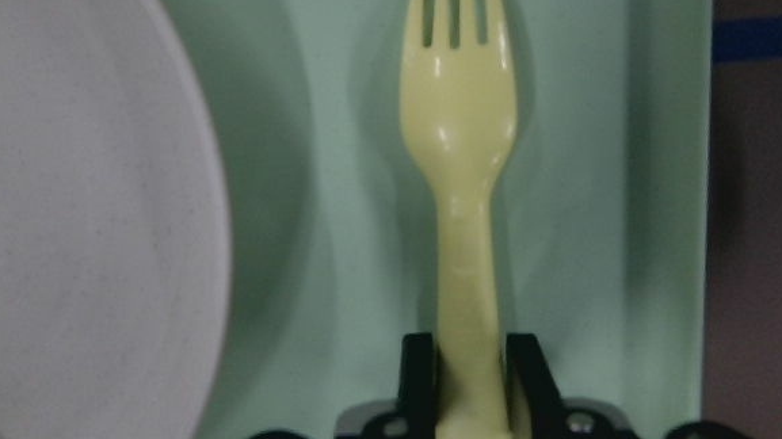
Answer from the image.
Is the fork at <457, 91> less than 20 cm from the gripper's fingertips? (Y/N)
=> Y
